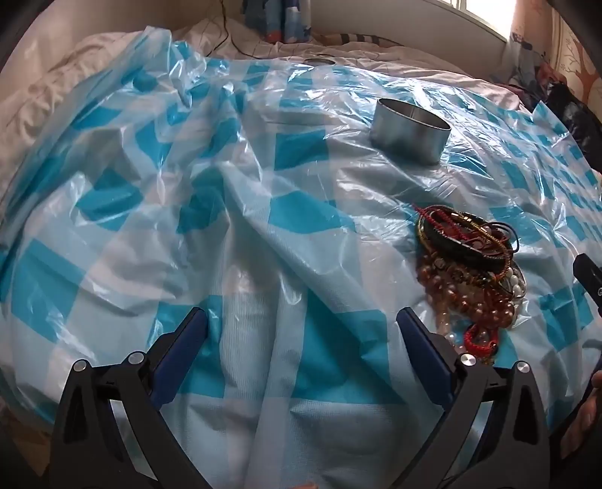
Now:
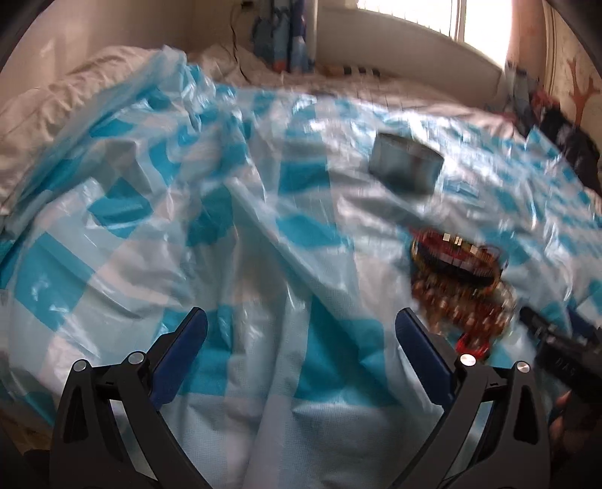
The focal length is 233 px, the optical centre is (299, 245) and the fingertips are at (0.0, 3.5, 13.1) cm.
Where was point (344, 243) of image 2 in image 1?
[343, 224]
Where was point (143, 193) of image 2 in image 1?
[132, 181]
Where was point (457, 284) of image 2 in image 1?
[465, 268]
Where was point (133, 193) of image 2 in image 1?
[121, 181]
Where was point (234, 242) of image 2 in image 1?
[226, 227]
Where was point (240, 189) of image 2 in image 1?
[232, 171]
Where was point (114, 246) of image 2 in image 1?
[105, 241]
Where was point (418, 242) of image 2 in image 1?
[424, 221]
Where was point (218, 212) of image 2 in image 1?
[210, 195]
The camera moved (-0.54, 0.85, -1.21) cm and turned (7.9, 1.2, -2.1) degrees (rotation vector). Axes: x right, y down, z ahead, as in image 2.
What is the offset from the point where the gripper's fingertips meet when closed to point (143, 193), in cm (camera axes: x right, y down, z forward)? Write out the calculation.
Match in image 1: (132, 181)
Lens distortion: too large to triangulate
Depth by eye ~ 18.8 cm
Right of the camera ~ -15.4 cm
Down from the camera ~ -5.1 cm
From the fingertips = (right, down, depth) - fingertips = (-15.4, -5.1, 18.8) - (0.0, 3.5, 13.1) = (-15.4, -8.6, 5.7) cm
Between the fingers? no
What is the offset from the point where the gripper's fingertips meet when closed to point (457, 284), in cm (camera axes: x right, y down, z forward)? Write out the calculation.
Match in image 1: (465, 268)
Lens distortion: too large to triangulate
Depth by eye ~ 13.5 cm
Right of the camera ~ 11.2 cm
Down from the camera ~ 2.7 cm
From the fingertips = (right, down, depth) - fingertips = (11.2, 2.7, 13.5) - (0.0, 3.5, 13.1) = (11.2, -0.8, 0.4) cm
Between the fingers? no
